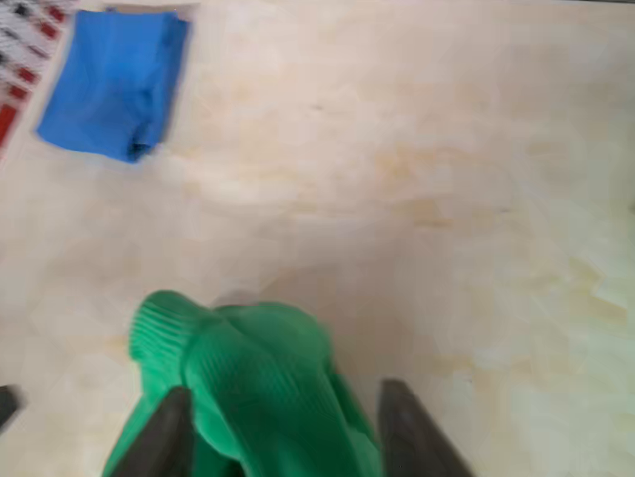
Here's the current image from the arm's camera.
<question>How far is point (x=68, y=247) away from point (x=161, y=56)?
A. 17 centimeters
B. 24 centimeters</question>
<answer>B. 24 centimeters</answer>
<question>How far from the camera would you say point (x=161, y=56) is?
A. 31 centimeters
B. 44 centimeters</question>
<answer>B. 44 centimeters</answer>
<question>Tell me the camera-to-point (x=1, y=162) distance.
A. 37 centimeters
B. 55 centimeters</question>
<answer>B. 55 centimeters</answer>
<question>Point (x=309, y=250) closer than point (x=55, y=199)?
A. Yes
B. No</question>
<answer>A. Yes</answer>
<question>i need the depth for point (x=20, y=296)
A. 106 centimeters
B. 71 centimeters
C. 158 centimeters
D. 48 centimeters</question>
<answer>D. 48 centimeters</answer>
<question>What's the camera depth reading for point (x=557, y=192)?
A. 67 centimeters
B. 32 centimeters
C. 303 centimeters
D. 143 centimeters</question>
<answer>B. 32 centimeters</answer>
